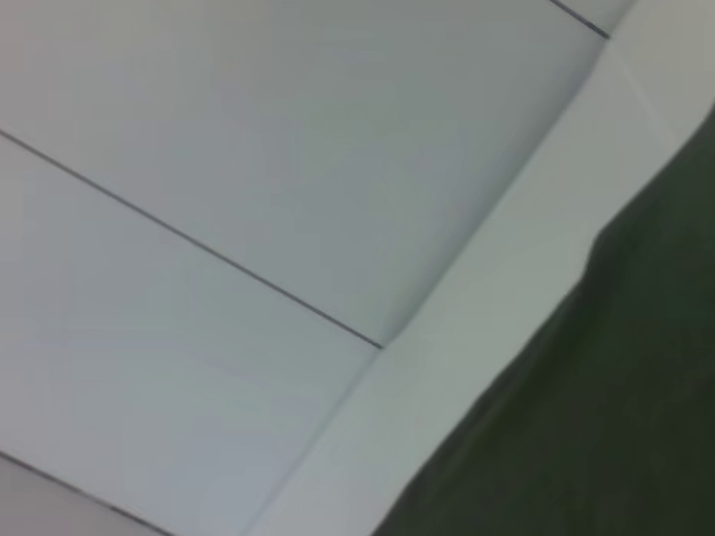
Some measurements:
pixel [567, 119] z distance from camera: 33.5 inches
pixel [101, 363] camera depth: 42.8 inches
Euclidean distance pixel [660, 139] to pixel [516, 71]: 9.9 inches
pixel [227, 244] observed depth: 38.7 inches
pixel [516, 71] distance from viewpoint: 33.9 inches
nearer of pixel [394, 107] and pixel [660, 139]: Pixel [660, 139]
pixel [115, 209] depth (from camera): 38.4 inches
